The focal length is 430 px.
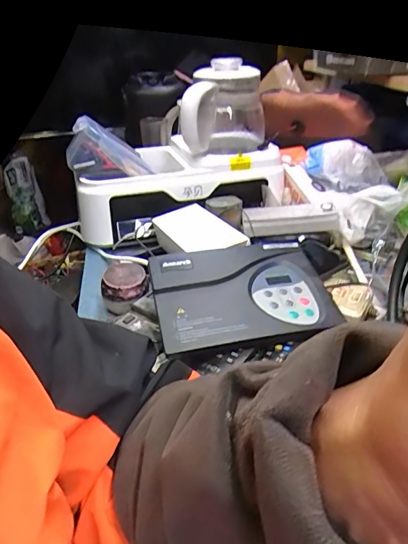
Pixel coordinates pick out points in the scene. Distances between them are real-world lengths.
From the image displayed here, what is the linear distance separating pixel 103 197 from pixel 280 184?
1.013 feet

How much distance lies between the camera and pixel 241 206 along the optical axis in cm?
72.2

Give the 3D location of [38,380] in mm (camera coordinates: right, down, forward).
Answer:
(-85, 56, 222)

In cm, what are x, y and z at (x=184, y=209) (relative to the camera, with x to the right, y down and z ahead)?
(-3.0, -10.0, 67.8)

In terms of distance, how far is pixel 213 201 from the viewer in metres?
0.719

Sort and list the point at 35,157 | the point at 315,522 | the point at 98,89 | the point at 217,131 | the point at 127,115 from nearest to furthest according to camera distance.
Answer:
the point at 315,522 → the point at 217,131 → the point at 127,115 → the point at 98,89 → the point at 35,157

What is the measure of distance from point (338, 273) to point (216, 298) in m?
0.192

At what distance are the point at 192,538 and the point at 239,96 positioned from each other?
655 mm

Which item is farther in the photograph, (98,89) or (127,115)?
(98,89)

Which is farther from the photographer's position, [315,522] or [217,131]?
[217,131]

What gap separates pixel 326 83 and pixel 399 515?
3.475ft

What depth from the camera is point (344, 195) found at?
69.9 centimetres

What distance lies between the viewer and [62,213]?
1.898 m

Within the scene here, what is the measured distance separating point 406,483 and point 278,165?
70.8 cm

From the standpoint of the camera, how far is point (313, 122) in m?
0.704

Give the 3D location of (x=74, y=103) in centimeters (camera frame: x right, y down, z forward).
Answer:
(-48.0, -62.8, 159.6)

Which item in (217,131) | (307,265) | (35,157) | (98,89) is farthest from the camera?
(35,157)

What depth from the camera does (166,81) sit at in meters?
1.051

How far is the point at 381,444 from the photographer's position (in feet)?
0.356

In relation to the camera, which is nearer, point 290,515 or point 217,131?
point 290,515

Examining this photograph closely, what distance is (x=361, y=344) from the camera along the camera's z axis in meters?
0.135

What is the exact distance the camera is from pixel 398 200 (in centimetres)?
63.9

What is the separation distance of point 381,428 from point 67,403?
0.606 feet
